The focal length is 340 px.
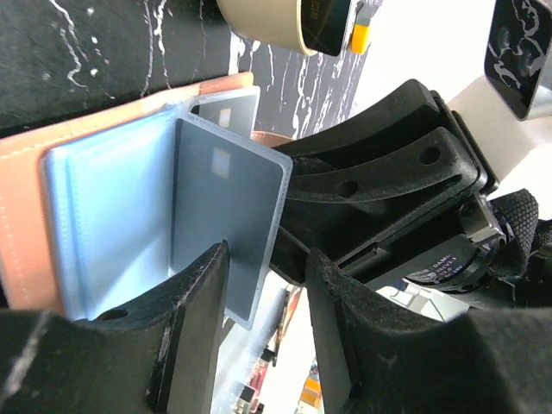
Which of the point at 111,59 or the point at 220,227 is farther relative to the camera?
the point at 220,227

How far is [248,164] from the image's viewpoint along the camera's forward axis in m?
0.128

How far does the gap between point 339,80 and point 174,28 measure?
386 mm

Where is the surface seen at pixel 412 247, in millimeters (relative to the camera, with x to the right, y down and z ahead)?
(63, 17, 149)

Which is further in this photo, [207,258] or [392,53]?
[392,53]

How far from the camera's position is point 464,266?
16.7cm

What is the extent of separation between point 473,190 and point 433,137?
0.024 metres

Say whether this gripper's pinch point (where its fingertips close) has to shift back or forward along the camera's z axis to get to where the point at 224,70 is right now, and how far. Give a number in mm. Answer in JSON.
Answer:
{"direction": "forward", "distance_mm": 28}

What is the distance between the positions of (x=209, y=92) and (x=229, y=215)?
0.202 feet

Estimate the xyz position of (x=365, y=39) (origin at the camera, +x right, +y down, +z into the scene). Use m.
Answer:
(0.124, -0.222, 0.437)

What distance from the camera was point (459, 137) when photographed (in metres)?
0.133

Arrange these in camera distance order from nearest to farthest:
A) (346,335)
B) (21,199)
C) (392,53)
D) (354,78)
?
(346,335), (21,199), (354,78), (392,53)

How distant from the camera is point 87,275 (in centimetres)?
11.8

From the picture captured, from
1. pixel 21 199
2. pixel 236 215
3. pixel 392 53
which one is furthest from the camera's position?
pixel 392 53

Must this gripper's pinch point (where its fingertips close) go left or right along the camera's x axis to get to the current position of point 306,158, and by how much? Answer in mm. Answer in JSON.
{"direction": "right", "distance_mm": 19}

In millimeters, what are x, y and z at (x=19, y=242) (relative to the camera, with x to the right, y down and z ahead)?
(-71, 9, 95)

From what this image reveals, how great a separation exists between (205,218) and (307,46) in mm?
89

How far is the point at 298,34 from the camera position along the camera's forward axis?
133 millimetres

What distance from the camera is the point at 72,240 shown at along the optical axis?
10.7 cm

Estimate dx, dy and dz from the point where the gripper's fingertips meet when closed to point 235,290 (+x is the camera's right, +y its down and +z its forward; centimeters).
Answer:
(-1.5, 2.0, 1.2)

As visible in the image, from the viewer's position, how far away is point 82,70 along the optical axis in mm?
101

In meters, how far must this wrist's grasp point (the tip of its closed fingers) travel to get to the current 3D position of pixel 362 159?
0.062

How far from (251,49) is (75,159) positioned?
135mm

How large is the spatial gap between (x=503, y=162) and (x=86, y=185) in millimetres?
156

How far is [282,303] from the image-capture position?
80.0 cm

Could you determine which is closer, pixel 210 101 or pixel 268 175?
pixel 268 175

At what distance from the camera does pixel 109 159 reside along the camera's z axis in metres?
0.109
